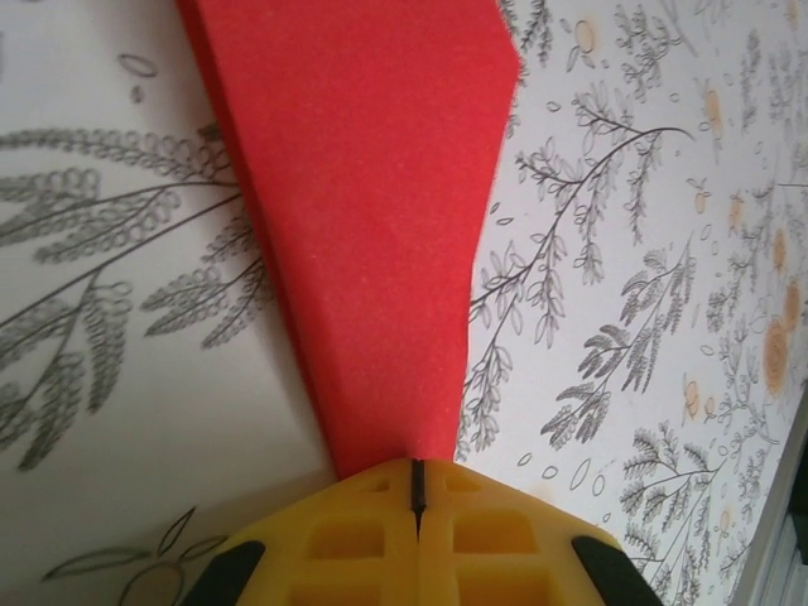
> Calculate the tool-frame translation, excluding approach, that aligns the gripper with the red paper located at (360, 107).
10 mm to the left / 66 mm up
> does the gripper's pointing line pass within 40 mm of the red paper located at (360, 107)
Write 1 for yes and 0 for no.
0
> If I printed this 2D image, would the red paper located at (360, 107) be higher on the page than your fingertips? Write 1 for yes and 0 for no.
1
